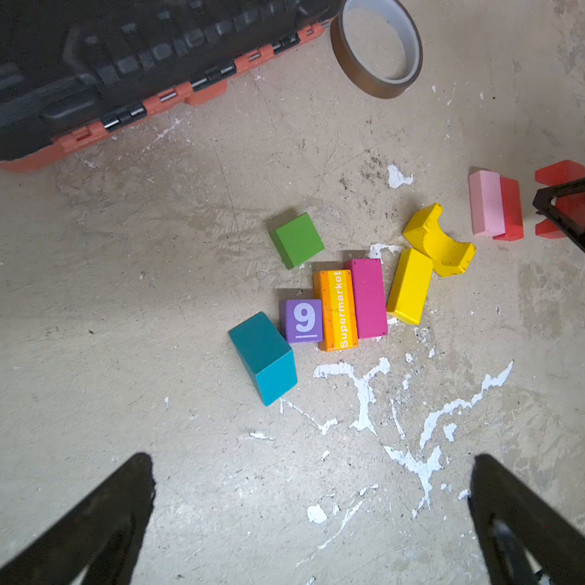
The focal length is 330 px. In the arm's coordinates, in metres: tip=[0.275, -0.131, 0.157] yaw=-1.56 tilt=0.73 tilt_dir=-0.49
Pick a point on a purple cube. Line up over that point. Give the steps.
Purple cube: pixel (302, 313)
Where the gripper would land: (224, 401)
Offset right in the picture ~ 0.051 m
Offset up in the picture ~ 0.056 m
Picture right, in the arm's axes = (cos(yaw), sin(yaw)) = (cos(-1.56), sin(-1.56)) = (0.011, -1.000)
Picture up, in the arm's axes = (-sin(yaw), cos(yaw)) = (1.000, 0.011)
Move = offset right * picture right + offset up * picture up = 0.051 * (0.011, -1.000) + 0.056 * (1.000, 0.011) = (0.057, -0.050) m
New position = tip + move = (0.275, -0.131) + (0.057, -0.050) = (0.332, -0.181) m
Length of the move = sqrt(0.057**2 + (-0.050)**2) = 0.076 m
Lined up to begin with (within 0.02 m)? 0.076 >= 0.02, so no
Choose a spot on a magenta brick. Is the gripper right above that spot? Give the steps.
Magenta brick: pixel (364, 269)
Where the gripper would land: (224, 401)
Offset right in the picture ~ 0.105 m
Offset up in the picture ~ 0.092 m
Picture right, in the arm's axes = (cos(yaw), sin(yaw)) = (cos(-1.56), sin(-1.56)) = (0.011, -1.000)
Picture up, in the arm's axes = (-sin(yaw), cos(yaw)) = (1.000, 0.011)
Move = offset right * picture right + offset up * picture up = 0.105 * (0.011, -1.000) + 0.092 * (1.000, 0.011) = (0.093, -0.104) m
New position = tip + move = (0.275, -0.131) + (0.093, -0.104) = (0.368, -0.235) m
Length of the move = sqrt(0.093**2 + (-0.104)**2) = 0.140 m
Lined up (within 0.02 m)? 0.140 >= 0.02, so no
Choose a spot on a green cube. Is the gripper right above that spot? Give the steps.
Green cube: pixel (296, 238)
Where the gripper would land: (224, 401)
Offset right in the picture ~ 0.045 m
Offset up in the picture ~ 0.109 m
Picture right, in the arm's axes = (cos(yaw), sin(yaw)) = (cos(-1.56), sin(-1.56)) = (0.011, -1.000)
Picture up, in the arm's axes = (-sin(yaw), cos(yaw)) = (1.000, 0.011)
Move = offset right * picture right + offset up * picture up = 0.045 * (0.011, -1.000) + 0.109 * (1.000, 0.011) = (0.109, -0.044) m
New position = tip + move = (0.275, -0.131) + (0.109, -0.044) = (0.384, -0.175) m
Length of the move = sqrt(0.109**2 + (-0.044)**2) = 0.118 m
Lined up (within 0.02 m)? 0.118 >= 0.02, so no
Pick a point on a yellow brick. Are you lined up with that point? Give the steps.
Yellow brick: pixel (416, 266)
Where the gripper would land: (224, 401)
Offset right in the picture ~ 0.159 m
Offset up in the picture ~ 0.099 m
Picture right, in the arm's axes = (cos(yaw), sin(yaw)) = (cos(-1.56), sin(-1.56)) = (0.011, -1.000)
Picture up, in the arm's axes = (-sin(yaw), cos(yaw)) = (1.000, 0.011)
Move = offset right * picture right + offset up * picture up = 0.159 * (0.011, -1.000) + 0.099 * (1.000, 0.011) = (0.101, -0.158) m
New position = tip + move = (0.275, -0.131) + (0.101, -0.158) = (0.376, -0.289) m
Length of the move = sqrt(0.101**2 + (-0.158)**2) = 0.188 m
Lined up (within 0.02 m)? 0.188 >= 0.02, so no
